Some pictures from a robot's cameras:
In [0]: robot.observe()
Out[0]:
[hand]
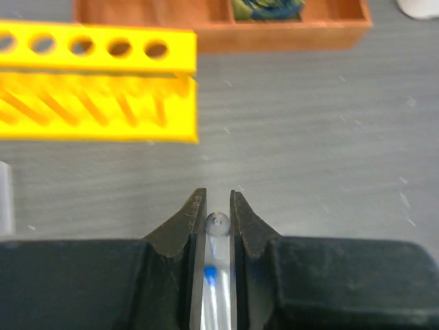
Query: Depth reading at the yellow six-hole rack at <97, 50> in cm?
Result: 23.0 centimeters
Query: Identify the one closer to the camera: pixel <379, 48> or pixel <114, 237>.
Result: Pixel <114, 237>
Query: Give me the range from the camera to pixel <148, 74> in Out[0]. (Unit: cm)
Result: 31.5 centimeters
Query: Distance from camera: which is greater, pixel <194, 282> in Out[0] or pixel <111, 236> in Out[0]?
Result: Pixel <111, 236> in Out[0]
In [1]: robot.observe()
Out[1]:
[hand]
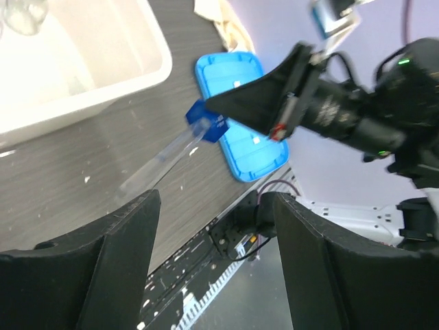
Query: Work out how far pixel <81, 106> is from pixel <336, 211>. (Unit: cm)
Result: 44.7 centimeters
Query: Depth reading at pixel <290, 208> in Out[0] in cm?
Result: 30.9 centimeters
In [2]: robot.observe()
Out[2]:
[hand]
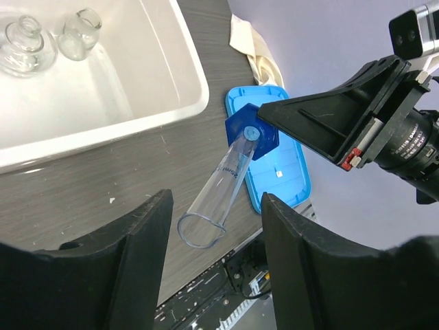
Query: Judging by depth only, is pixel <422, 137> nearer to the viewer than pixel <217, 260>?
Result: Yep
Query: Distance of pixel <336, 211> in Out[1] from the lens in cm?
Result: 49.7 centimeters
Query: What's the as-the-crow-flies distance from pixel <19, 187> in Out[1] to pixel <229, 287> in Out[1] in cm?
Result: 43.2 centimeters
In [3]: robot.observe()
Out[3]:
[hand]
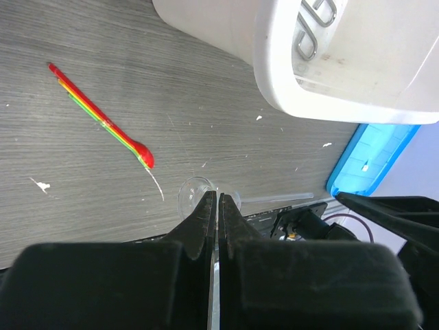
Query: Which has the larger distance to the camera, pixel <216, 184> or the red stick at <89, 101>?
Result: Pixel <216, 184>
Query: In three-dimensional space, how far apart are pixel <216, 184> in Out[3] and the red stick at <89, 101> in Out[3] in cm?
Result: 22.1 centimeters
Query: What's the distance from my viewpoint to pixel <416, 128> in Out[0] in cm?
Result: 35.2 centimeters
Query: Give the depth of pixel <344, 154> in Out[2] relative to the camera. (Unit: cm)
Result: 23.0 centimeters
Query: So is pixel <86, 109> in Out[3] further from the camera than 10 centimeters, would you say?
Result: Yep
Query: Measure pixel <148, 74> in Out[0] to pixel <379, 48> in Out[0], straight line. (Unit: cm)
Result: 31.9 centimeters
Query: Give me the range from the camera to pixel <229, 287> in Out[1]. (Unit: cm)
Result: 57.8 centimeters
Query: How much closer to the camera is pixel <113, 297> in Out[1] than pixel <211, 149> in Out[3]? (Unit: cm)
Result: 28.5 centimeters
